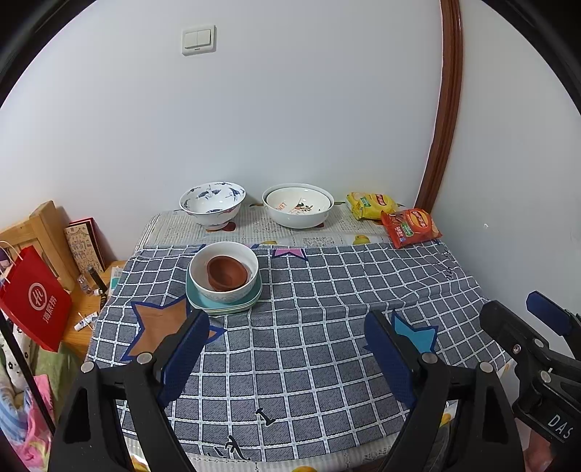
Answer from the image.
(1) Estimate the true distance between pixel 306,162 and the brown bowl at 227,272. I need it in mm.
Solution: 434 millimeters.
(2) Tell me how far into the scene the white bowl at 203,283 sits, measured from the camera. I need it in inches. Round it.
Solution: 14 inches.
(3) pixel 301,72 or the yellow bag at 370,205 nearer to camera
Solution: Pixel 301,72.
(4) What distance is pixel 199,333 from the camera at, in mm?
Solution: 98 millimeters.
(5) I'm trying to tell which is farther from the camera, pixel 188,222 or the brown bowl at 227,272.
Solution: Pixel 188,222.
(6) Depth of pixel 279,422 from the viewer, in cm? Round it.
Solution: 24 centimeters.
